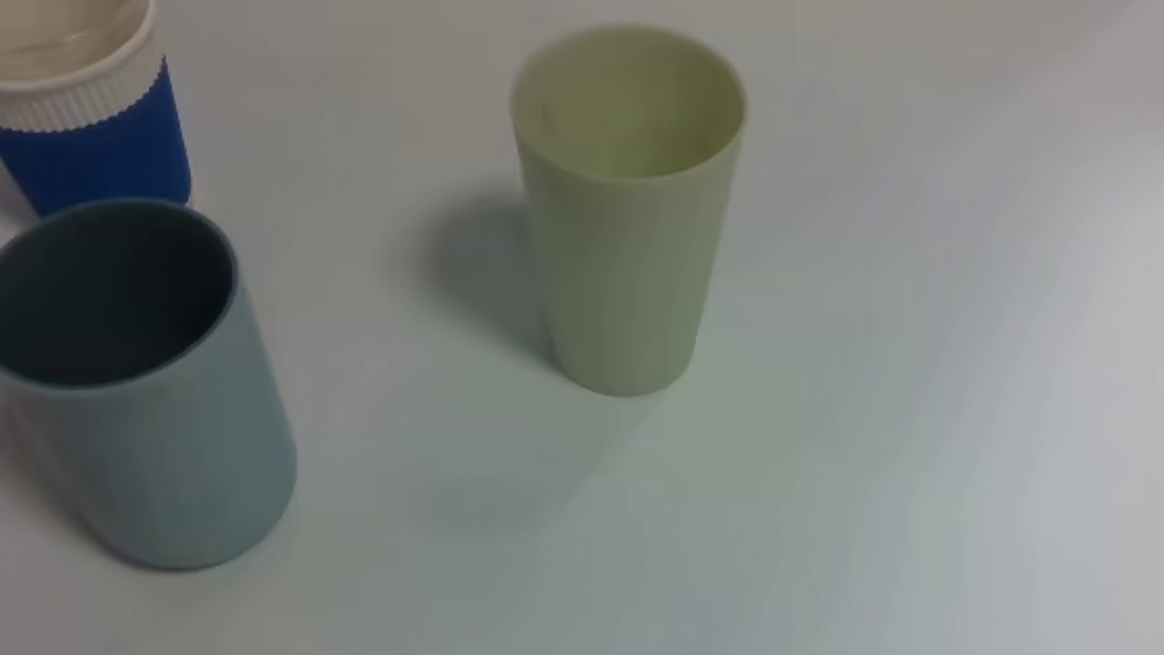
### What's your best estimate of how long the pale yellow-green cup at pixel (626,208) is (cm)?
roughly 12.1cm

### Could you check which is nearer to the camera, the pale yellow-green cup at pixel (626,208) or the blue-banded cup at pixel (83,96)?
the pale yellow-green cup

### How wide does the hand have to open to take the pale yellow-green cup at pixel (626,208) (cm)?
roughly 6.3cm

### So how far away from us is the teal cup at pixel (146,386) in this picture (cm)?
roughly 31.8cm

### I want to know how far the teal cup at pixel (146,386) is from the pale yellow-green cup at pixel (626,208). I need it in cm.
roughly 13.8cm

